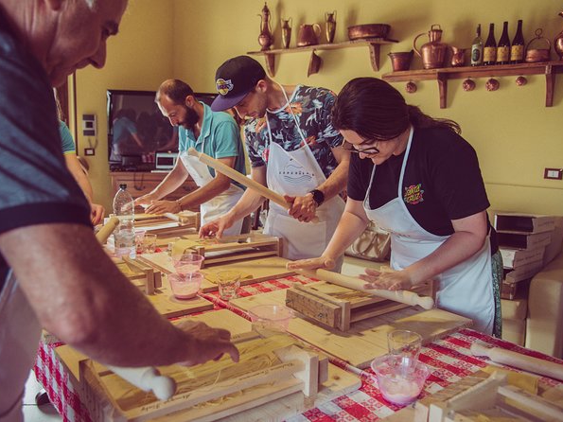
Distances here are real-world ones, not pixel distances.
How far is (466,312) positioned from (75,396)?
1491 mm

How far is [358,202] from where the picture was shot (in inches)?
94.1

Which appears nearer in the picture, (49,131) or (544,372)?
(49,131)

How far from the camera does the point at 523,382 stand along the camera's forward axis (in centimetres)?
131

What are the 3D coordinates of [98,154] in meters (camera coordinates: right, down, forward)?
(-2.47, -0.76, 6.94)

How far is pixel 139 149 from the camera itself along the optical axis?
6.81 metres

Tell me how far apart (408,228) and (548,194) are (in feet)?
7.97

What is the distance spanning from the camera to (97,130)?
6.89 m

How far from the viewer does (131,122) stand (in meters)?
6.75

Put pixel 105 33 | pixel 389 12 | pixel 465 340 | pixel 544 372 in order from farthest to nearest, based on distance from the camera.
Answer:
pixel 389 12, pixel 465 340, pixel 544 372, pixel 105 33

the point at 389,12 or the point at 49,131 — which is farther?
the point at 389,12

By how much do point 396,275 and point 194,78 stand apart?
239 inches

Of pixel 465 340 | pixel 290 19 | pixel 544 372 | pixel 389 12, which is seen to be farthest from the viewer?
pixel 290 19

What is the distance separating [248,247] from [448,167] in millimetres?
1109

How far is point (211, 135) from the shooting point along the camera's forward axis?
3502 mm

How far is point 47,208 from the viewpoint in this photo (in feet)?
2.05

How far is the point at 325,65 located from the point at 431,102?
1.34m

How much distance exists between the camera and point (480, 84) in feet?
14.2

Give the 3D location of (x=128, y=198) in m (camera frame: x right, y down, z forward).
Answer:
(-1.35, -0.11, 4.51)

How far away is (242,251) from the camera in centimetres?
268

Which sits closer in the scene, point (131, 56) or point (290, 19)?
point (290, 19)

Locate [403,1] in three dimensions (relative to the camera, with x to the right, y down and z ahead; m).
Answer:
(1.12, -1.92, 4.75)

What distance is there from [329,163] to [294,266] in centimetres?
97
